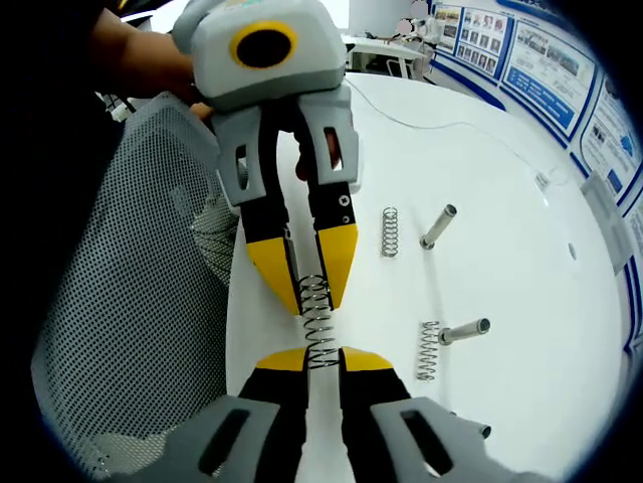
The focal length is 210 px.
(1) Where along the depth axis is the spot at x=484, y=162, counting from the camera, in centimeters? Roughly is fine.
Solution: 29
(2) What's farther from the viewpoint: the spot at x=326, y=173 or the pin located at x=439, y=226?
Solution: pin located at x=439, y=226
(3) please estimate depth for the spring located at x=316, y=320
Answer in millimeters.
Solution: 169
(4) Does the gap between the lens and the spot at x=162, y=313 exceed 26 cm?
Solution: no
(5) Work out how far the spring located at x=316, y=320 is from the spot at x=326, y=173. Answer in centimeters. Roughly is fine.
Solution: 12
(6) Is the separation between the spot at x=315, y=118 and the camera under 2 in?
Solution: no
